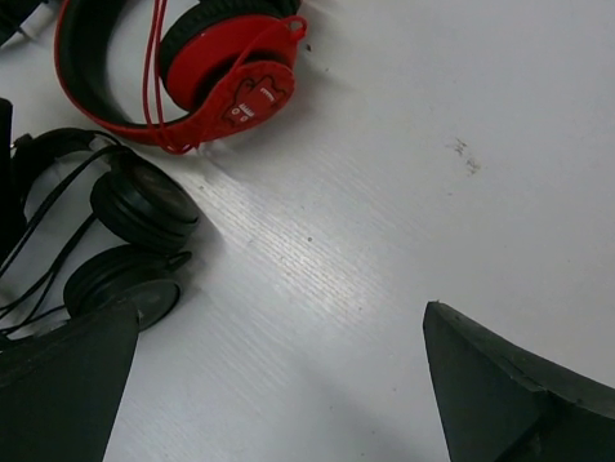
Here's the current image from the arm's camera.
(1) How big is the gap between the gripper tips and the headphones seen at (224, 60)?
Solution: 19.0 centimetres
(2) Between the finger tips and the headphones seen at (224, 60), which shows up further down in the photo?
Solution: the finger tips
